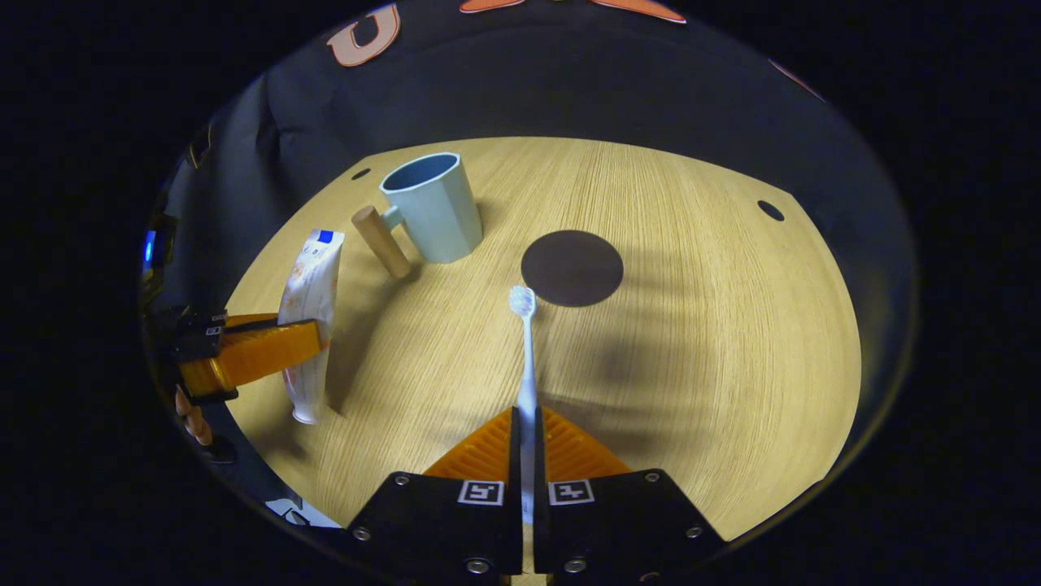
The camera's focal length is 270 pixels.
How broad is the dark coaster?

Approximately 8.9 cm

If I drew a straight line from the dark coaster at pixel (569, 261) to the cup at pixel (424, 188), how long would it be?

Approximately 14.1 cm

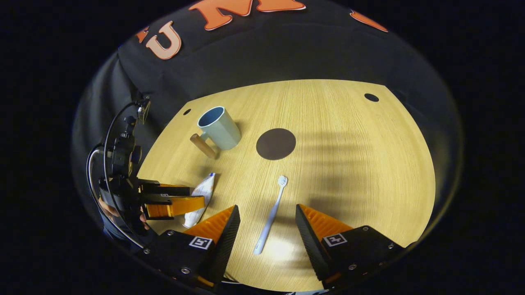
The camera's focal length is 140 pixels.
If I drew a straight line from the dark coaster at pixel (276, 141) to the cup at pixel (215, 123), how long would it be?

Approximately 13.0 cm

